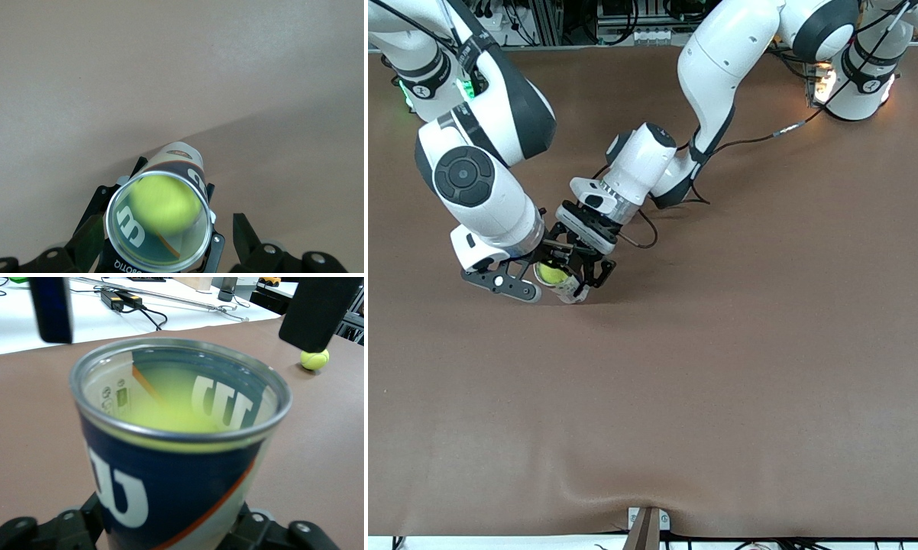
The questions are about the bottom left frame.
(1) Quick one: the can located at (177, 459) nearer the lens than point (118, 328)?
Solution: Yes
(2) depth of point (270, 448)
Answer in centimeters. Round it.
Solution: Roughly 36 centimeters from the viewpoint.
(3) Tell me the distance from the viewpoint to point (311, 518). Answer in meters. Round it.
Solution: 0.28 meters or so.
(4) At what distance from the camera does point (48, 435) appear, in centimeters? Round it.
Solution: Estimated at 31 centimeters.
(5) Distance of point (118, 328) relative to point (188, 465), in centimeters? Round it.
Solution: That's roughly 65 centimeters.
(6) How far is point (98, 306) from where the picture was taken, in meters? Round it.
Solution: It's 0.73 meters away.
